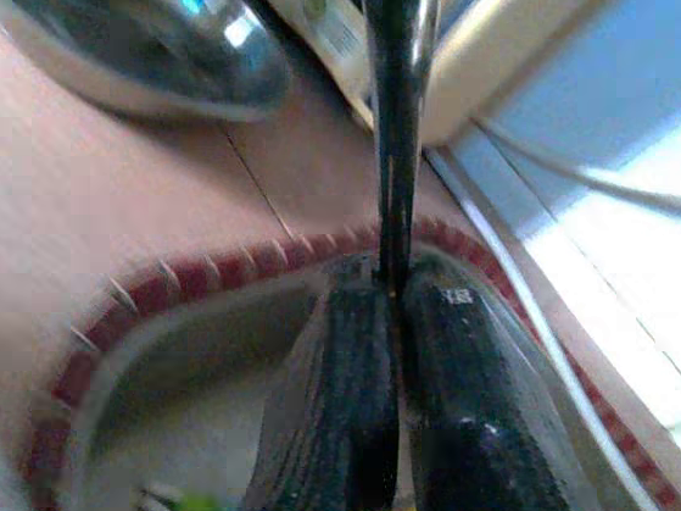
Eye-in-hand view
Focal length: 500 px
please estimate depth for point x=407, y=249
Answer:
approximately 8.1 cm
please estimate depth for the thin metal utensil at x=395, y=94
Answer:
approximately 6.9 cm
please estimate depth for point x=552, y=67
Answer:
approximately 37.7 cm
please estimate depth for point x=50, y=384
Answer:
approximately 13.3 cm
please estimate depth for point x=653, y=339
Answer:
approximately 36.6 cm
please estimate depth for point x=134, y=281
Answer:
approximately 16.6 cm
